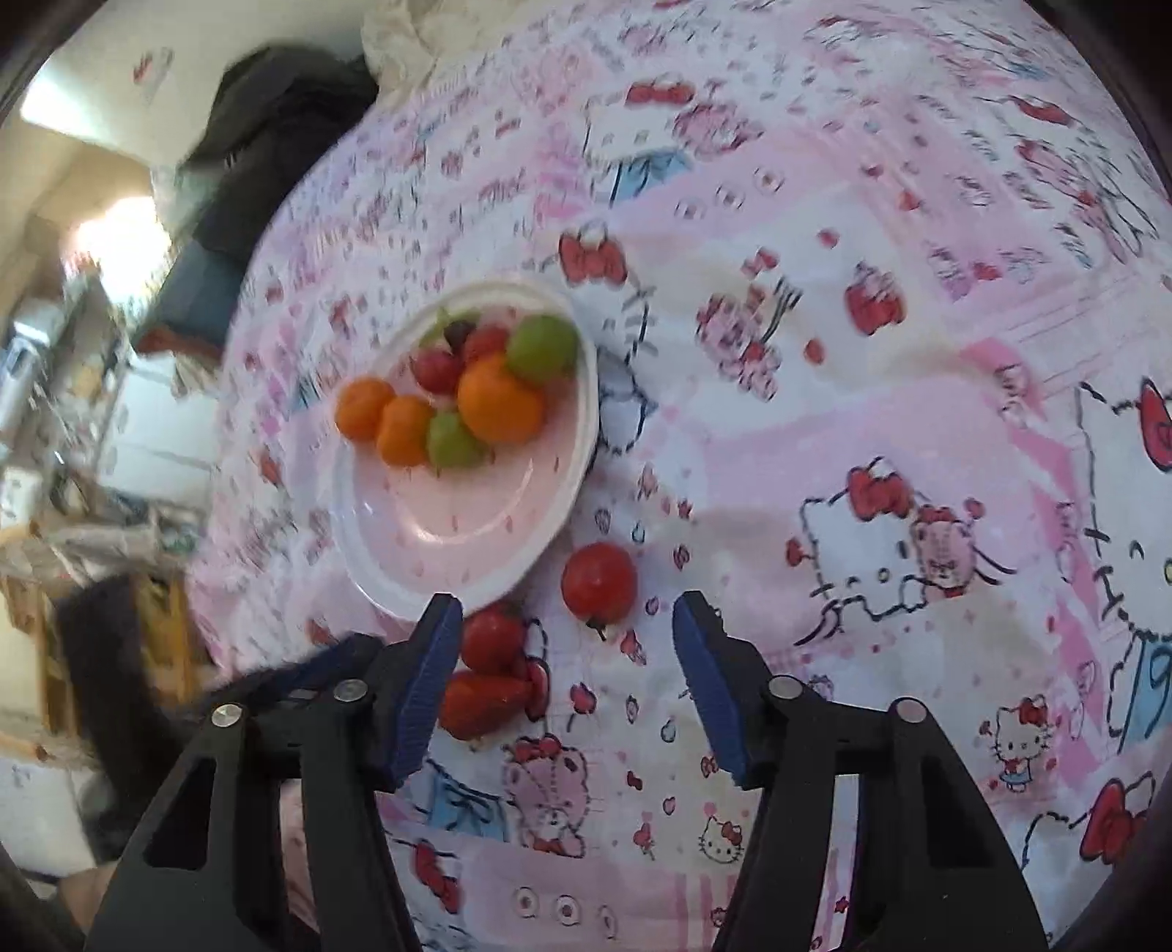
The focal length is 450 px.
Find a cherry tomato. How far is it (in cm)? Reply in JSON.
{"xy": [600, 583], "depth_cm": 16.3}
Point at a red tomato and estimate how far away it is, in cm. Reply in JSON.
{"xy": [494, 633], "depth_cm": 18.8}
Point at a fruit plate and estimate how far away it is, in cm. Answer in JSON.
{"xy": [412, 533], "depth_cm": 26.1}
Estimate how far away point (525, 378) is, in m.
0.205
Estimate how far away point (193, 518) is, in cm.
182.7
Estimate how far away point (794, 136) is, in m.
0.157
